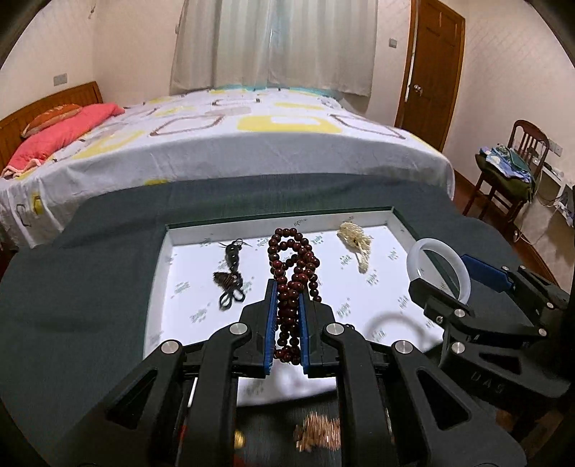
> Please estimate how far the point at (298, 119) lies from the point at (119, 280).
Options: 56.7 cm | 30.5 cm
56.7 cm
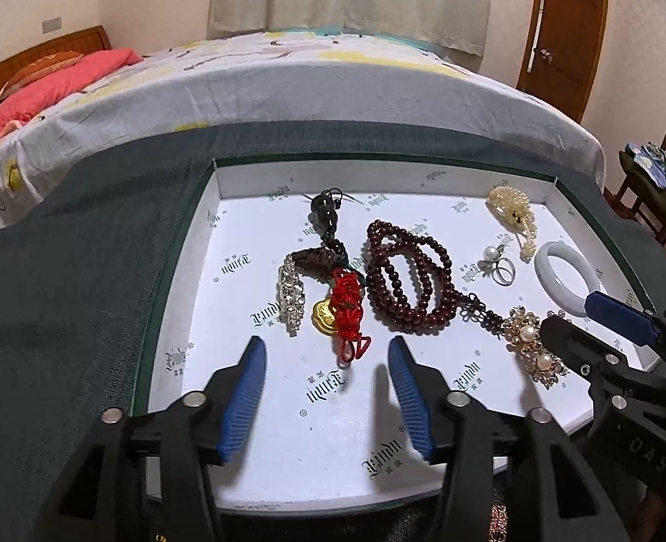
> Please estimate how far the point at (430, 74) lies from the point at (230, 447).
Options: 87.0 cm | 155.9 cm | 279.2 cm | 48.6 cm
48.6 cm
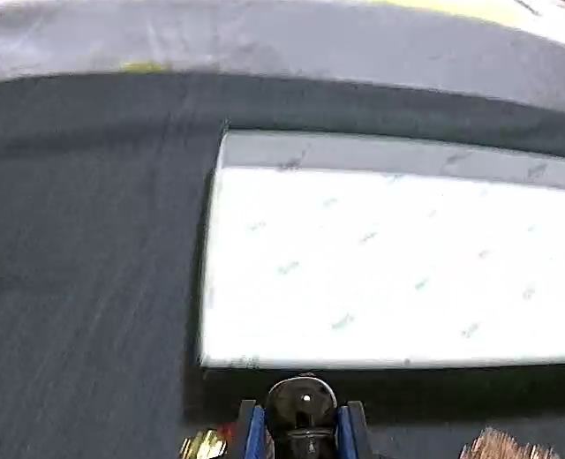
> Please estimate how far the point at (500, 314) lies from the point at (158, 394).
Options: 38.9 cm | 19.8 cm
19.8 cm
